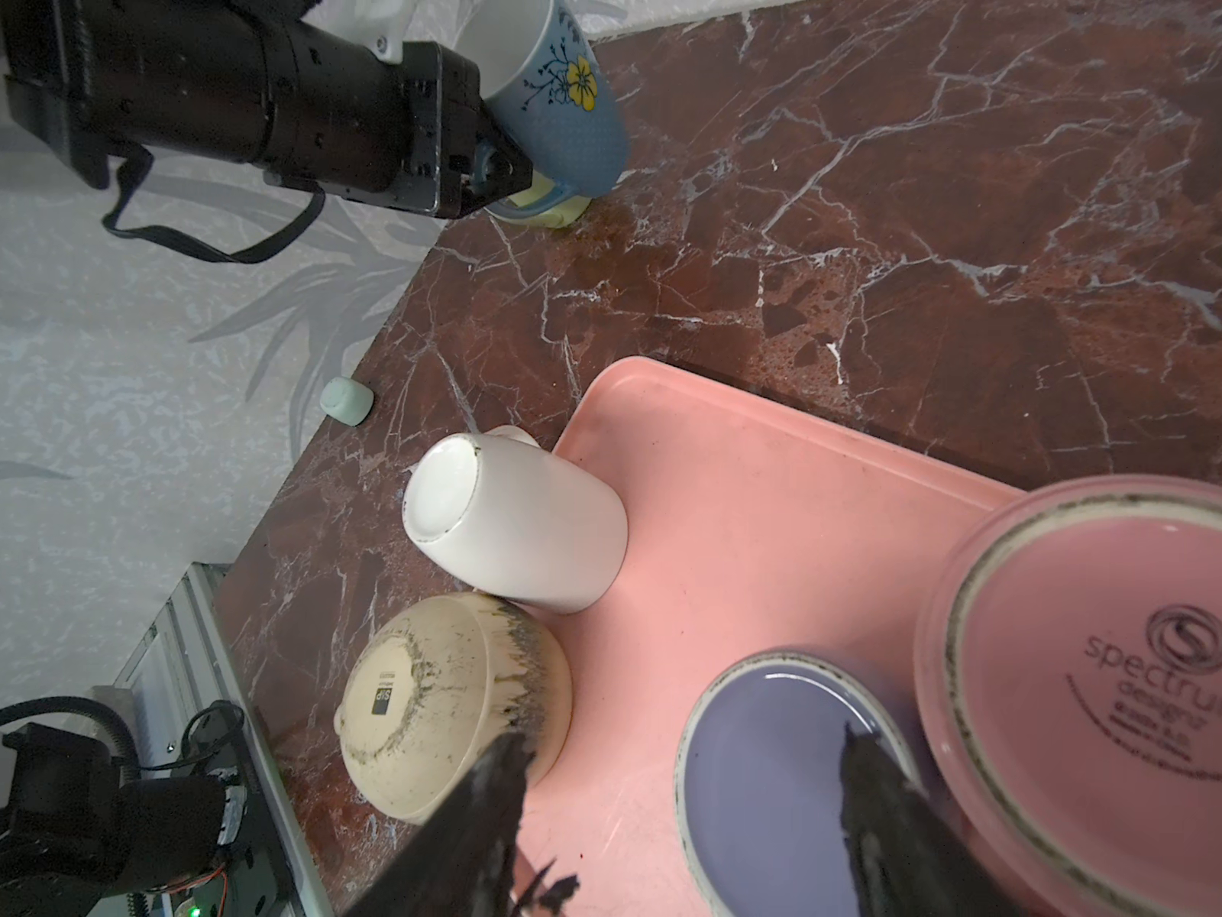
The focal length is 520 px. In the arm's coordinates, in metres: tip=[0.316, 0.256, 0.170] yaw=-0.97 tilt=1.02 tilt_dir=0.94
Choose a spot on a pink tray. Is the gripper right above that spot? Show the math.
Pink tray: pixel (794, 526)
Going straight down, the gripper lands at: (795, 753)
Gap right in the picture ~ -0.016 m
Gap up in the picture ~ 0.095 m
Picture right, in the arm's axes = (cos(yaw), sin(yaw)) = (cos(-0.97), sin(-0.97)) = (0.565, -0.825)
Picture up, in the arm's axes = (-sin(yaw), cos(yaw)) = (0.825, 0.565)
Move = gap right * picture right + gap up * picture up = -0.016 * (0.565, -0.825) + 0.095 * (0.825, 0.565) = (0.069, 0.067) m
Goal = tip + move = (0.316, 0.256) + (0.069, 0.067) = (0.385, 0.323) m
Length of the move = sqrt(0.069**2 + 0.067**2) = 0.096 m
Lined up (within 0.02 m)? 0.096 >= 0.02, so no
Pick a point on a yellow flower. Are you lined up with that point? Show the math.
Yellow flower: pixel (580, 71)
Going straight down, the gripper lands at: (795, 753)
Gap right in the picture ~ -0.086 m
Gap up in the picture ~ 0.331 m
Picture right, in the arm's axes = (cos(yaw), sin(yaw)) = (cos(-0.97), sin(-0.97)) = (0.565, -0.825)
Picture up, in the arm's axes = (-sin(yaw), cos(yaw)) = (0.825, 0.565)
Move = gap right * picture right + gap up * picture up = -0.086 * (0.565, -0.825) + 0.331 * (0.825, 0.565) = (0.224, 0.258) m
Goal = tip + move = (0.316, 0.256) + (0.224, 0.258) = (0.540, 0.514) m
Length of the move = sqrt(0.224**2 + 0.258**2) = 0.342 m
Lined up (within 0.02 m)? 0.342 >= 0.02, so no
